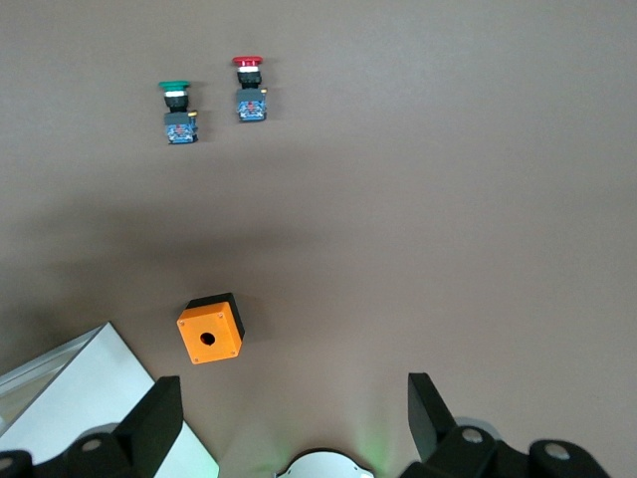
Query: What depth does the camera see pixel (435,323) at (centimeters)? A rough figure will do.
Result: 64 centimeters.
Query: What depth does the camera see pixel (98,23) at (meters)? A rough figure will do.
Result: 0.49 meters.
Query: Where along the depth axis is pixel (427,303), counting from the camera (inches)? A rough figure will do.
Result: 25 inches.
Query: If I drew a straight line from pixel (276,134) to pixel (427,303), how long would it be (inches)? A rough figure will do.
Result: 14 inches.
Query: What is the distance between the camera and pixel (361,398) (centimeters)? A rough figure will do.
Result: 69 centimeters.
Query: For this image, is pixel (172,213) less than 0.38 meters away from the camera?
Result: Nope.
